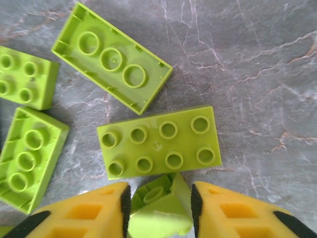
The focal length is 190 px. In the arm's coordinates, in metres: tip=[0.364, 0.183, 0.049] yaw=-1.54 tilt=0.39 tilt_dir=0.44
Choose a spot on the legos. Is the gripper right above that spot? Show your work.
Legos: pixel (158, 143)
Spot straight below the gripper: (164, 180)
Error right in the image: about -0.002 m
Error up in the image: about 0.020 m
Image right, in the arm's axes = (cos(yaw), sin(yaw)) = (cos(-1.54), sin(-1.54)) = (0.031, -1.000)
Image up, in the arm's axes = (-sin(yaw), cos(yaw)) = (1.000, 0.031)
Move = error right * image right + error up * image up = -0.002 * (0.031, -1.000) + 0.020 * (1.000, 0.031) = (0.020, 0.003) m
Target = tip + move = (0.364, 0.183) + (0.020, 0.003) = (0.384, 0.186) m
Length of the move = sqrt(0.020^2 + 0.003^2) = 0.02022 m
Lined up (within 0.02 m)? 0.02022 >= 0.02, so no
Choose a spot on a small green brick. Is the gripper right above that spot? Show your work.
Small green brick: pixel (161, 215)
Spot straight below the gripper: (164, 180)
Error right in the image: about 0.000 m
Error up in the image: about -0.014 m
Image right, in the arm's axes = (cos(yaw), sin(yaw)) = (cos(-1.54), sin(-1.54)) = (0.031, -1.000)
Image up, in the arm's axes = (-sin(yaw), cos(yaw)) = (1.000, 0.031)
Move = error right * image right + error up * image up = 0.000 * (0.031, -1.000) + (-0.014) * (1.000, 0.031) = (-0.014, 0.000) m
Target = tip + move = (0.364, 0.183) + (-0.014, 0.000) = (0.350, 0.183) m
Length of the move = sqrt((-0.014)^2 + 0.000^2) = 0.014 m
Lined up (within 0.02 m)? 0.014 < 0.02, so yes
